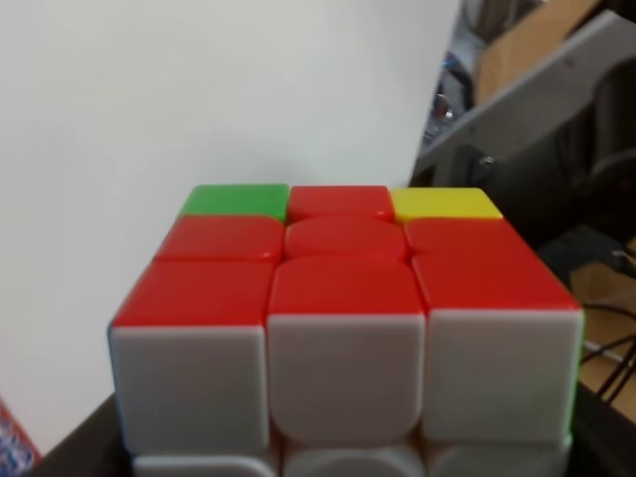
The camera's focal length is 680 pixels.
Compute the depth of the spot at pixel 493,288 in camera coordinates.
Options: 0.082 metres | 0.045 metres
0.082 metres
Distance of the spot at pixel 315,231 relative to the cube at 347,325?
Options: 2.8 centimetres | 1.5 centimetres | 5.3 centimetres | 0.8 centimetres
2.8 centimetres
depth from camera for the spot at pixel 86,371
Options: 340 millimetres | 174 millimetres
340 millimetres
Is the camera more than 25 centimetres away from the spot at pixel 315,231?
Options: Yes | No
No
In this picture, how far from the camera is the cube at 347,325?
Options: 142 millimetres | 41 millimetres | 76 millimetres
76 millimetres
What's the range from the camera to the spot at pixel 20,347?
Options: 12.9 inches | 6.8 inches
12.9 inches
